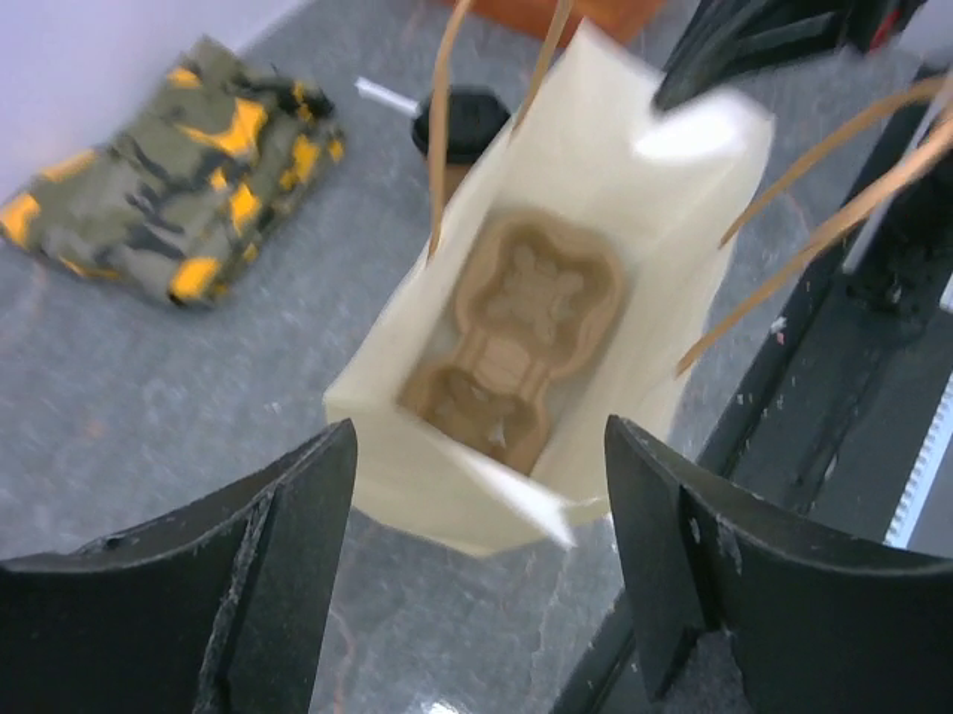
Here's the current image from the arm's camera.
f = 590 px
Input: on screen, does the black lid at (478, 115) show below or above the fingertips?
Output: Above
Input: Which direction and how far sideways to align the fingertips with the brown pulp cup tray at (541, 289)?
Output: Right 4.3 centimeters
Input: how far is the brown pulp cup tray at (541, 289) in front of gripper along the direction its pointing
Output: About 23.1 centimeters
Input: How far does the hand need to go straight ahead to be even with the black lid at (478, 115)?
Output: About 39.9 centimeters
